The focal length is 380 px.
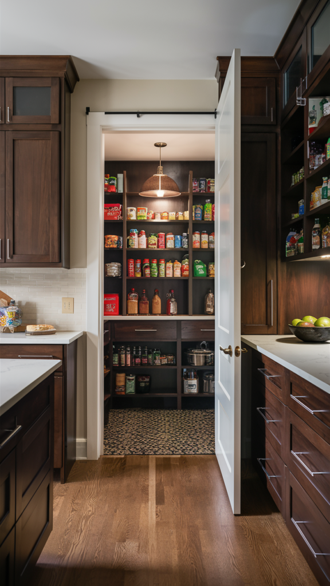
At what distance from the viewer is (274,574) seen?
5.21ft

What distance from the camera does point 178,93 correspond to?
2.71 m

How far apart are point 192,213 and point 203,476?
2.56m

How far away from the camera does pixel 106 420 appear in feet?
11.8

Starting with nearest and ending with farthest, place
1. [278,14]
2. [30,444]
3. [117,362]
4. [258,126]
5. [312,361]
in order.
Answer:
[30,444] → [312,361] → [278,14] → [258,126] → [117,362]

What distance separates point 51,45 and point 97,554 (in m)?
2.88

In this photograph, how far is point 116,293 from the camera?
4.19 meters

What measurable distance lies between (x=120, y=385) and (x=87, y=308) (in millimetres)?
1511

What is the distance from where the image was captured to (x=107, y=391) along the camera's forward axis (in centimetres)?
391

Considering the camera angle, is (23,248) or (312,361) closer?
(312,361)

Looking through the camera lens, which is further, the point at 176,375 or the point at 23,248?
the point at 176,375

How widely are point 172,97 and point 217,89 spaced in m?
0.33

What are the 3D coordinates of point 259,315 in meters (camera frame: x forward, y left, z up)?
(2.59, -0.65, -0.15)

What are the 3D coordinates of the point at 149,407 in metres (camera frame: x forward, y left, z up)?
(4.07, 0.17, -1.24)

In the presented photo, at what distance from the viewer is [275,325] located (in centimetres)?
258

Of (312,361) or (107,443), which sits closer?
(312,361)

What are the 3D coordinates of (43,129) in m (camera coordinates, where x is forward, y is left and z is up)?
(2.47, 0.80, 1.08)

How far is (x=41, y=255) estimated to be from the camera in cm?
249

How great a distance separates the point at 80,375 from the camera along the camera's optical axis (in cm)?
270

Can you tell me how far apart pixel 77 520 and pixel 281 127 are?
2.69 m

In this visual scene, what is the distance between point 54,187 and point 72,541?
6.64 feet

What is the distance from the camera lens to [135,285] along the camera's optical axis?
4.26 m

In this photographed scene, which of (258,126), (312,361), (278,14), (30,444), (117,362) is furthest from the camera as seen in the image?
(117,362)
